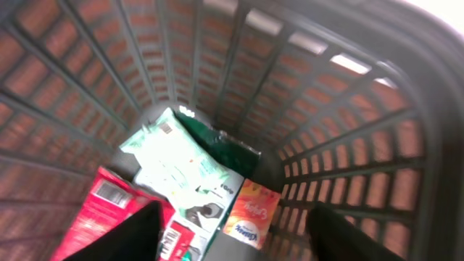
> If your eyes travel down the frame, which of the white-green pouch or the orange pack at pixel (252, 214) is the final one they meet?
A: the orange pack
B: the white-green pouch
A
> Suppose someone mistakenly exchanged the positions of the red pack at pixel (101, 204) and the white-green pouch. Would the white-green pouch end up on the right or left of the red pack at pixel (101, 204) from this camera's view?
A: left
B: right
A
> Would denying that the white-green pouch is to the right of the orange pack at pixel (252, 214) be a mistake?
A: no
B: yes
A
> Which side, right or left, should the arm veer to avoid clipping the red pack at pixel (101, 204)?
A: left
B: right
B
